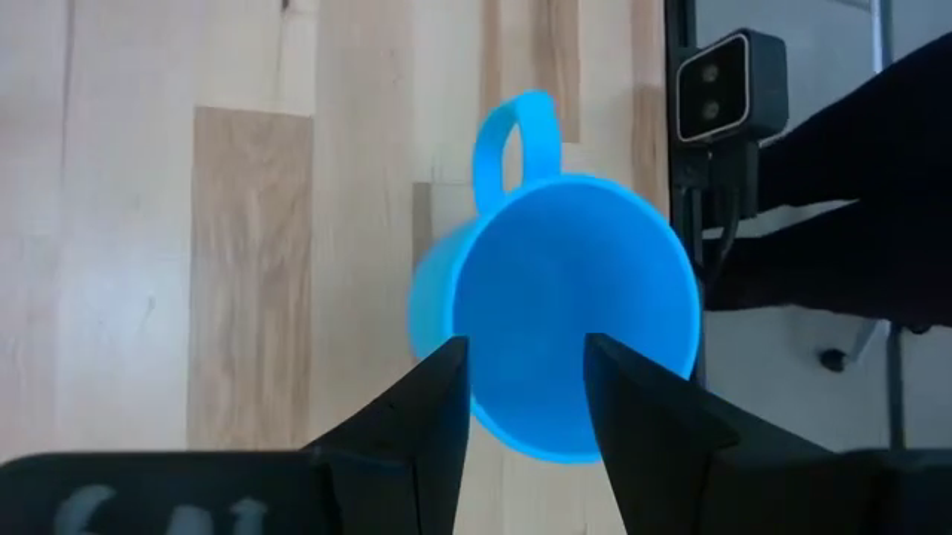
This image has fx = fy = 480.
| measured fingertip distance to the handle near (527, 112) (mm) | 81 |
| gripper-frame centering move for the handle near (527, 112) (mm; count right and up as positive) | (4, 51) |
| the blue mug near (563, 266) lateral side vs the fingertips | right |
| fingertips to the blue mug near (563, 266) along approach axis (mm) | 88 |
